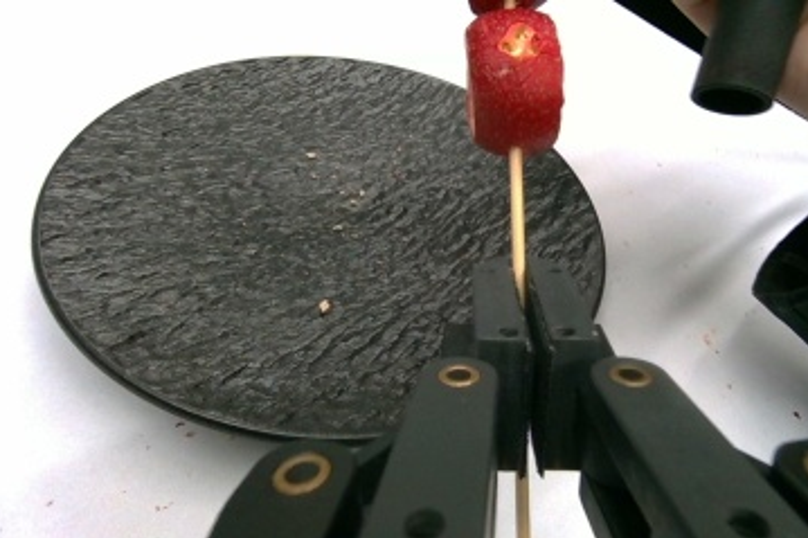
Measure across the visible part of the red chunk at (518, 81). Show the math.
Physical size ≈ 1.9 cm
Endpoints: (470, 83), (562, 80)
Size in pixels = √((562 - 470)² + (83 - 80)²) = 92 px
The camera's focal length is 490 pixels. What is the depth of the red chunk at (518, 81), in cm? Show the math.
Distance from the camera = focal length × physical size / size in pixels = 490 × 1.9 / 92 = 10.1 cm
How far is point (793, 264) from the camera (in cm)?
18.9
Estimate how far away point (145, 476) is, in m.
0.13
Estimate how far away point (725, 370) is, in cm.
20.6
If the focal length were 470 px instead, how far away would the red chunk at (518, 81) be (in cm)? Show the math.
Distance from the camera = focal length × physical size / size in pixels = 470 × 1.9 / 92 = 9.7 cm
